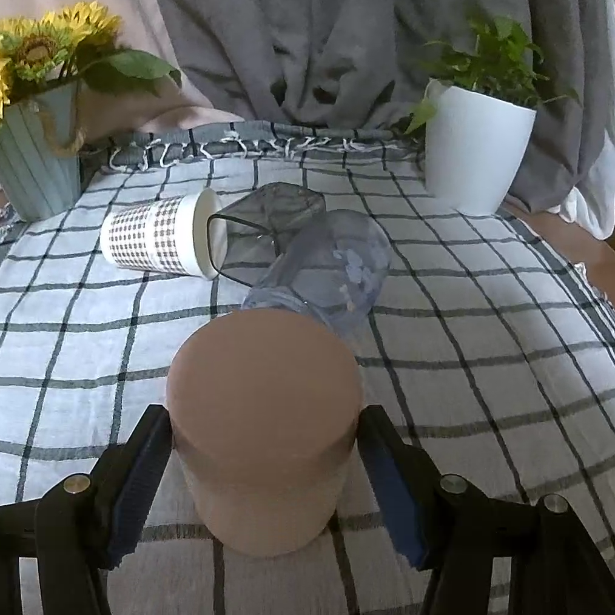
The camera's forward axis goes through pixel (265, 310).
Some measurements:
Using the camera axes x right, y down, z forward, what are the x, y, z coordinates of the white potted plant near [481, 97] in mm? (231, -231, 294)
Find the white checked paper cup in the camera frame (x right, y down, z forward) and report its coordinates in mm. (-80, -62, 270)
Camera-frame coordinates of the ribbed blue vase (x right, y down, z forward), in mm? (-270, -173, 352)
